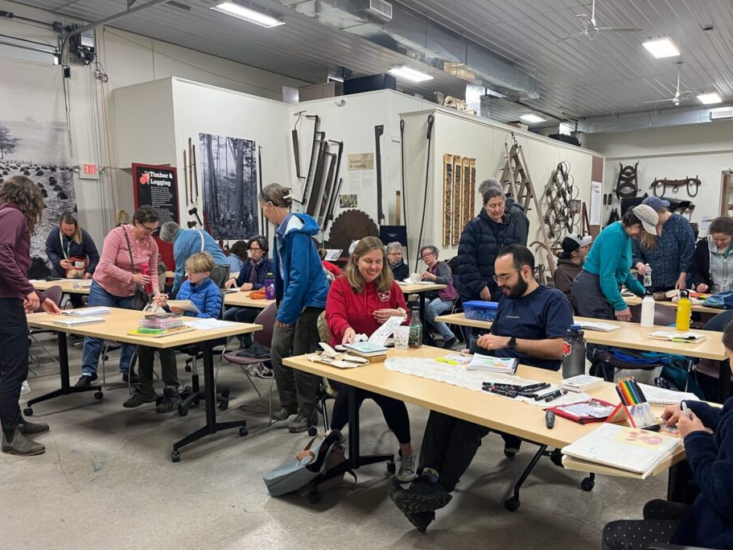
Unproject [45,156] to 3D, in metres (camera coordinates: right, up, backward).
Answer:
(-3.88, 1.43, -6.83)

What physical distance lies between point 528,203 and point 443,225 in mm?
2613

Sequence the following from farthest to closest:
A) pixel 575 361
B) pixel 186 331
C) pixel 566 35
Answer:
pixel 566 35 > pixel 186 331 > pixel 575 361

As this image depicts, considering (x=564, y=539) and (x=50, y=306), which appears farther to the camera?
(x=50, y=306)

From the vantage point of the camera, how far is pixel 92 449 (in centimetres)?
357

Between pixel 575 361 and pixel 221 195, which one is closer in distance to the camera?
pixel 575 361

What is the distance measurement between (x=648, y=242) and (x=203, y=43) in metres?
6.61

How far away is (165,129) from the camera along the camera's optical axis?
7.01m

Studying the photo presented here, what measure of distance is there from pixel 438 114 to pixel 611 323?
4.48m

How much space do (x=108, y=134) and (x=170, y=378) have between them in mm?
4452

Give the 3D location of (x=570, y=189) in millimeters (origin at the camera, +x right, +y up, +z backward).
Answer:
(4085, 1705, -11091)

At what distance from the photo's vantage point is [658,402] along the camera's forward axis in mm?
2014

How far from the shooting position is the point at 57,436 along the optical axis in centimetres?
380

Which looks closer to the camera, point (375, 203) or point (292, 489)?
point (292, 489)

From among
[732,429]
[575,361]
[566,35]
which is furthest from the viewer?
[566,35]

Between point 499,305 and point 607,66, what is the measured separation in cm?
764

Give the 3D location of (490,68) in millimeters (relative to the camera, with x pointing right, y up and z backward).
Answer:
(1852, 3089, -8311)

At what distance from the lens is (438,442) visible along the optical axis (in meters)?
2.61

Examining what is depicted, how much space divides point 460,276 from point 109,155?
17.7ft

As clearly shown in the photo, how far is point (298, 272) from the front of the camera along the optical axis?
3581 mm

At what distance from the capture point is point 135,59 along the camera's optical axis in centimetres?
761

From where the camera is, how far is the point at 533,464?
9.54 ft

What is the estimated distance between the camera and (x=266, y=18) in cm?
637
